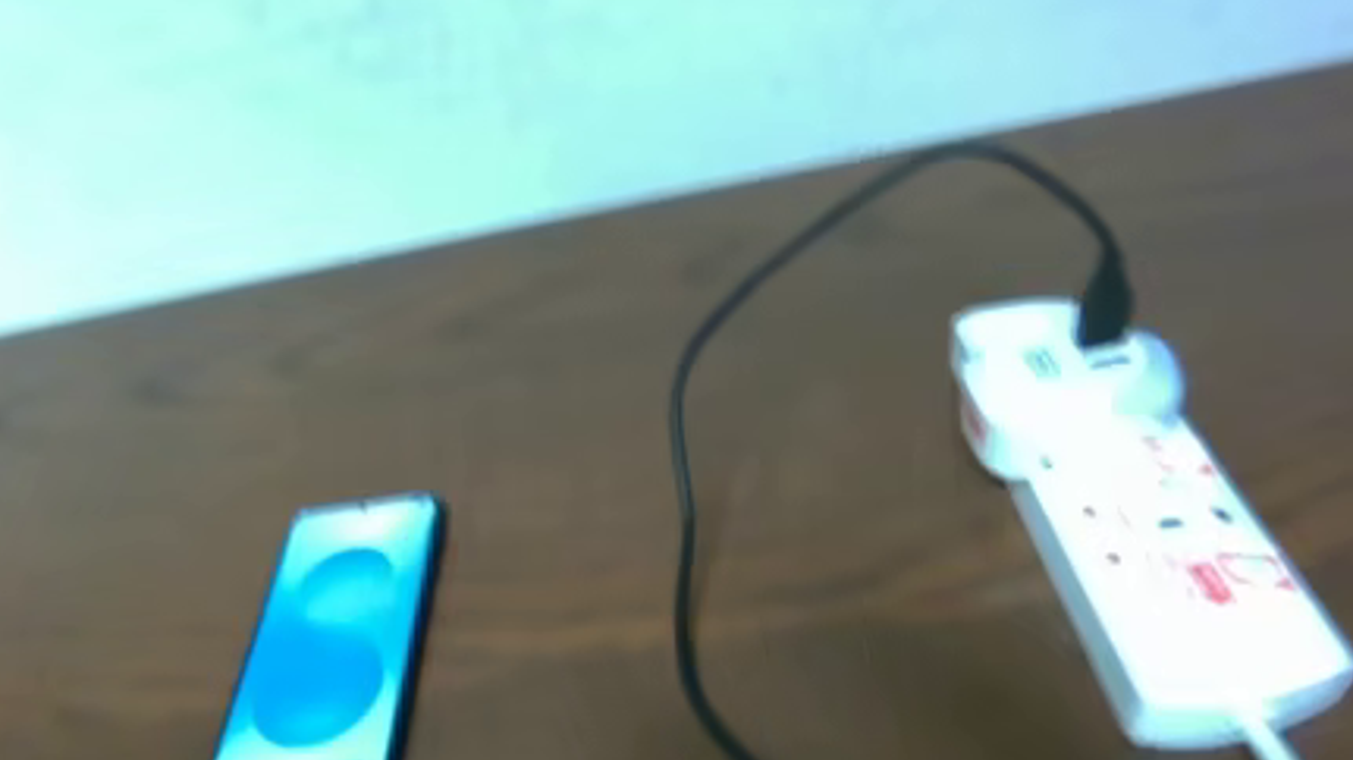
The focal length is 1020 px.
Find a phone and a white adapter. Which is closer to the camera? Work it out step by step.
Phone: at (312, 742), depth ≈ 38.2 cm
White adapter: at (1225, 657), depth ≈ 29.8 cm
Comparison: 29.8 < 38.2
Answer: white adapter
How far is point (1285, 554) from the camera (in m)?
0.347
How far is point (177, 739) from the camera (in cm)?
40.8
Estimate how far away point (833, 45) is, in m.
0.556
